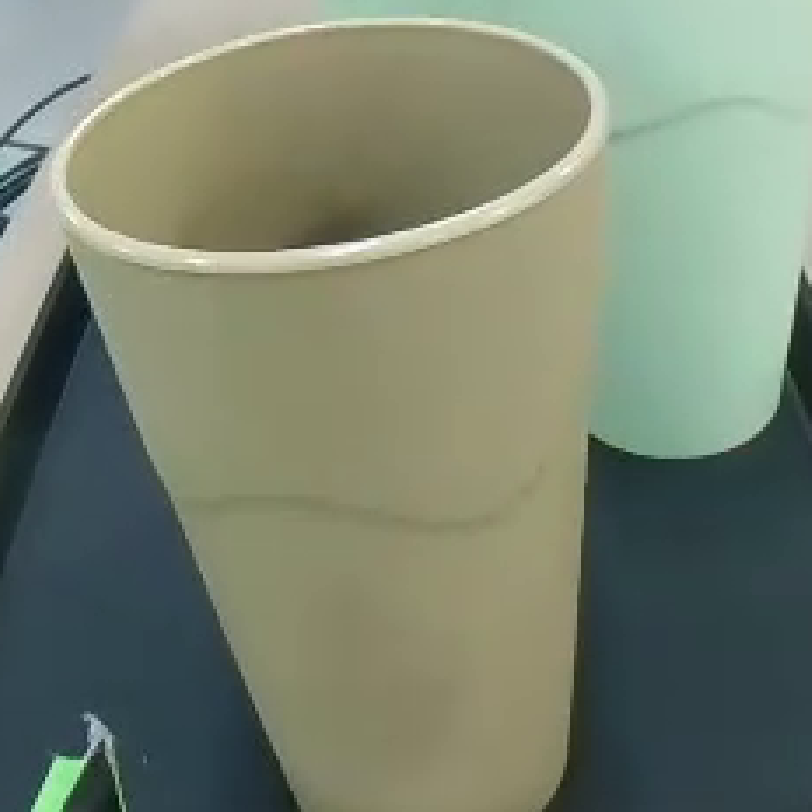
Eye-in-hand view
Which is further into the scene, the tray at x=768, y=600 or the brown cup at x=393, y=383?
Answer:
the tray
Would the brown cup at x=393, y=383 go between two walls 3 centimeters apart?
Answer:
nope
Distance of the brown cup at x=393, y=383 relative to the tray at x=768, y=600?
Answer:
17.2 centimeters
